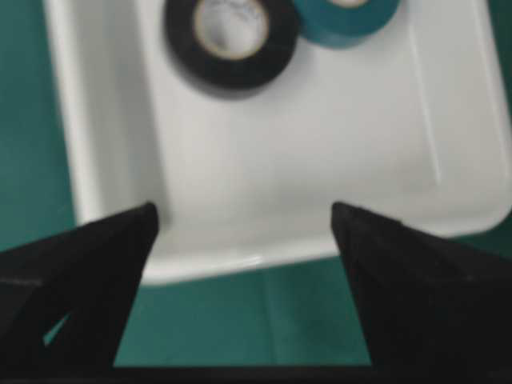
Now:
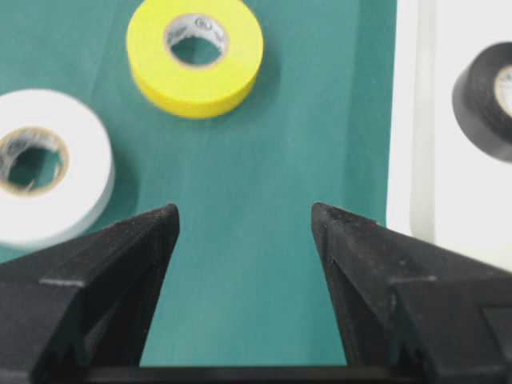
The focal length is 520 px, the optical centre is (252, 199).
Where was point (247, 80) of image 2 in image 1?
out of view
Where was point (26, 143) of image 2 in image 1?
out of view
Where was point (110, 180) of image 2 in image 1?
out of view
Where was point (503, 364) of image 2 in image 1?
on the gripper
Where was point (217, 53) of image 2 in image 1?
out of view
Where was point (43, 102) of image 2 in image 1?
out of view
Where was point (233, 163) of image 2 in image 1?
out of view
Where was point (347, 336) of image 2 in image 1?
on the gripper
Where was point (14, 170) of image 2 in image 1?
out of view
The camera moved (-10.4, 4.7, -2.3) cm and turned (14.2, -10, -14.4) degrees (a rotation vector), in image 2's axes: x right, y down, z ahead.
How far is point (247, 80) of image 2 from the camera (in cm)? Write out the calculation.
Same point in image 1: out of view, so can't triangulate
Depth ≈ 28.5 cm
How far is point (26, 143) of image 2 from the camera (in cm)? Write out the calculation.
Same point in image 1: out of view, so can't triangulate
Depth ≈ 26.7 cm
